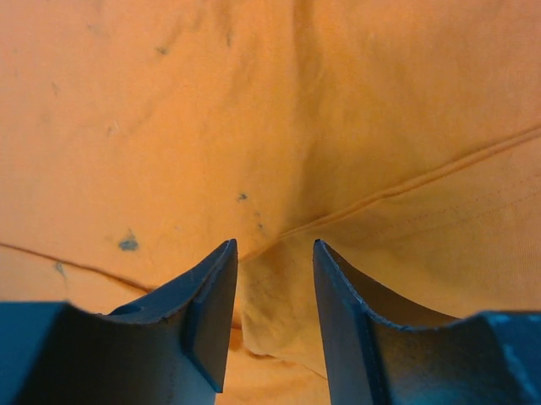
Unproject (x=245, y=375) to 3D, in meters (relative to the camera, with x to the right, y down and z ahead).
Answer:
(-0.021, 0.113, 0.223)

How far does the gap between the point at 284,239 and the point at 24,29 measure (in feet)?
0.721

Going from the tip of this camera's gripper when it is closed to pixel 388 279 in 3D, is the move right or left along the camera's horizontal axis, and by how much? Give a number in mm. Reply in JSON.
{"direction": "right", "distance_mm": 56}

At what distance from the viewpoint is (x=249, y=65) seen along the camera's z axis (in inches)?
6.24

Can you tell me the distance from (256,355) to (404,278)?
0.363 ft

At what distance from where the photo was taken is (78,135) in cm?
22.6

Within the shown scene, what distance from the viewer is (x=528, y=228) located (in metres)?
0.130

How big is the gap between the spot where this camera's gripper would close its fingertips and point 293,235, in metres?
0.028

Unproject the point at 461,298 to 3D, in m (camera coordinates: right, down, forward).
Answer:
(0.084, 0.041, 0.150)

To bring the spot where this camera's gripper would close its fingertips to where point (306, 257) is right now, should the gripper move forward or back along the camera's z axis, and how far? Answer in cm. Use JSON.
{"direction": "forward", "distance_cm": 2.7}

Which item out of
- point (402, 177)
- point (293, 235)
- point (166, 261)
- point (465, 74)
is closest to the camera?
point (465, 74)

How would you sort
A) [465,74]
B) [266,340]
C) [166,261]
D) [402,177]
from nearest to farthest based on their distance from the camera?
[465,74], [402,177], [266,340], [166,261]

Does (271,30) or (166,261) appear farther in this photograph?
(166,261)

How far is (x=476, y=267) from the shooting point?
0.143 meters

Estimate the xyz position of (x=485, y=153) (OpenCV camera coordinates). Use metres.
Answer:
(0.081, -0.021, 0.128)

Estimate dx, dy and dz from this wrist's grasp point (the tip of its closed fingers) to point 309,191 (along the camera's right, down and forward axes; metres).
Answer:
(0.017, -0.026, 0.016)

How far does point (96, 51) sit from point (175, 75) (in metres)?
0.060

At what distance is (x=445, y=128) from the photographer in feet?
0.432

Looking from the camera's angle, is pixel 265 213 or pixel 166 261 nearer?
pixel 265 213

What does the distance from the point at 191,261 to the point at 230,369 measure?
0.082 m

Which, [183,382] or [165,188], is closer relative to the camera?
[183,382]

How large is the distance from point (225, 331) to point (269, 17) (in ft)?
0.435

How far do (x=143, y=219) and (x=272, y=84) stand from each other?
0.422 ft

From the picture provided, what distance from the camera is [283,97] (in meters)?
0.156

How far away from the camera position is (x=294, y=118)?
157 mm

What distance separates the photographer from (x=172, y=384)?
0.064 metres

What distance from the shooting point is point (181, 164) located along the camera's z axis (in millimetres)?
195
